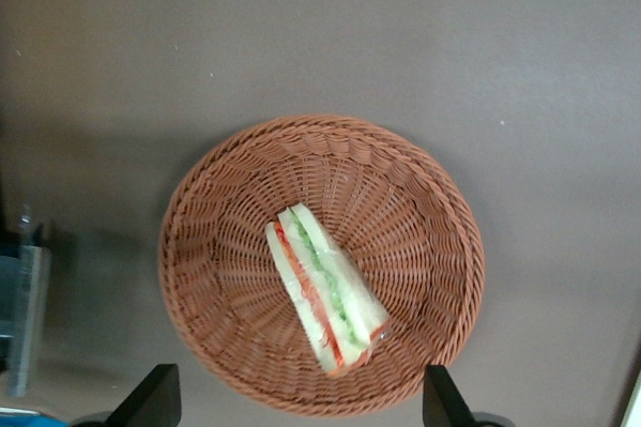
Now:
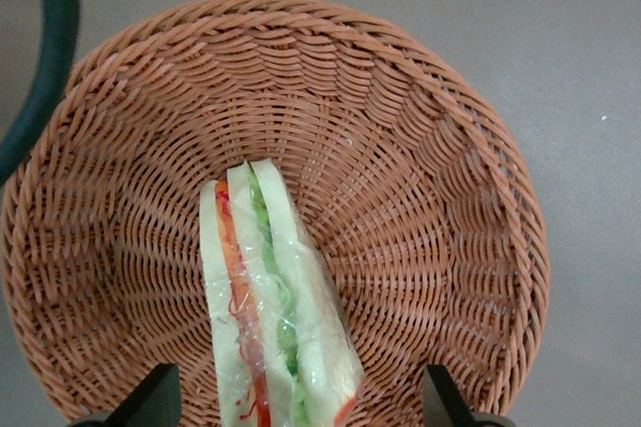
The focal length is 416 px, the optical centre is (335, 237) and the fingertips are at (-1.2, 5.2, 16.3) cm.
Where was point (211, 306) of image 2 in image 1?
[291, 295]
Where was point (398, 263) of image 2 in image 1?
[393, 244]
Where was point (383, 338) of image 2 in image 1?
[396, 291]
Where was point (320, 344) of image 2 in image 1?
[354, 301]
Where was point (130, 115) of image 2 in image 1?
[213, 196]
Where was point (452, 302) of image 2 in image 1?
[433, 259]
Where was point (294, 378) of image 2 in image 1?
[345, 322]
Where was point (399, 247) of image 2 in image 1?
[391, 234]
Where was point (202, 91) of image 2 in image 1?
[251, 170]
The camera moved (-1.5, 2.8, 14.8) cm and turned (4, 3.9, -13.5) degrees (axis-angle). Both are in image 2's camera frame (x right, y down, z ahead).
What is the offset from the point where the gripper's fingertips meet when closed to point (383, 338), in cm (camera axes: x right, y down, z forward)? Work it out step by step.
Match in image 1: (396, 291)
Lens distortion: small
Without the rotation = (396, 291) rotated by (-4, -3.9, 13.5) degrees = (350, 330)
Disparity in x = 350 − 383 = -33 px
Pixels from centre = 350 − 335 = 15 px
Depth = (focal length × move right − pixels from centre × move ahead) ÷ disparity = (416 × (-1.5) − 15 × 14.8) ÷ (-33) = (-624 − 222) ÷ (-33) = -846 ÷ (-33) = 25.6 cm
Right of the camera = (x − centre x) × depth ÷ focal length = (383 − 335) × 25.6 ÷ 416 = 3.0 cm
Down from the camera = (y − centre y) × depth ÷ focal length = (338 − 237) × 25.6 ÷ 416 = 6.2 cm
Offset = (right, down, depth) − fingertips = (3.0, 6.2, 25.6) − (-1.2, 5.2, 16.3) = (4.2, 1.0, 9.3) cm
Would closing now pinch that exact spot? no
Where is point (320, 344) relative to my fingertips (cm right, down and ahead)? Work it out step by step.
Match in image 1: (354, 301)
Lens distortion: small, but the shift is too small to rely on once the turn is undone
Estimated depth ≈ 17.3 cm
Right of the camera = (x − centre x) × depth ÷ focal length = (320 − 335) × 17.3 ÷ 416 = -0.6 cm
Down from the camera = (y − centre y) × depth ÷ focal length = (344 − 237) × 17.3 ÷ 416 = 4.4 cm
Offset = (right, down, depth) − fingertips = (-0.6, 4.4, 17.3) − (-1.2, 5.2, 16.3) = (0.6, -0.8, 1.0) cm
Would closing now pinch that exact spot? maybe
